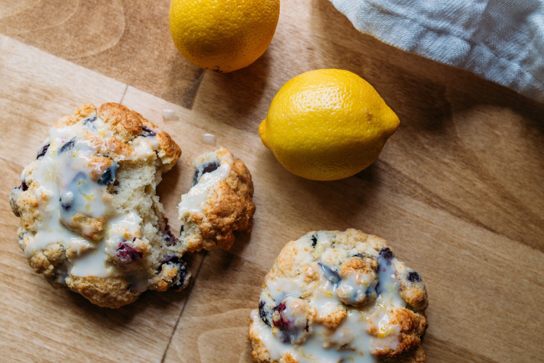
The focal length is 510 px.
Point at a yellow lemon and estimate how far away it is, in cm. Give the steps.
Location: (327, 125)
Endpoints: (259, 131), (398, 118)
Size in pixels = sqrt((398 - 259)^2 + (131 - 118)^2) = 140 px
Actual size ≈ 7.8 cm
Depth = focal length * actual size / size in pixels = 510 * 7.8 / 140 = 28.4 cm
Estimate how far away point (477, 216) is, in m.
0.331
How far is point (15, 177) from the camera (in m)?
0.327
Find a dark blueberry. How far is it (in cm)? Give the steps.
Location: (180, 271)
Endpoints: (169, 255), (184, 286)
Size in pixels = sqrt((184 - 169)^2 + (286 - 255)^2) = 34 px
Actual size ≈ 2.1 cm
Depth = focal length * actual size / size in pixels = 510 * 2.1 / 34 = 31.5 cm
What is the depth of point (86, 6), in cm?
33.4
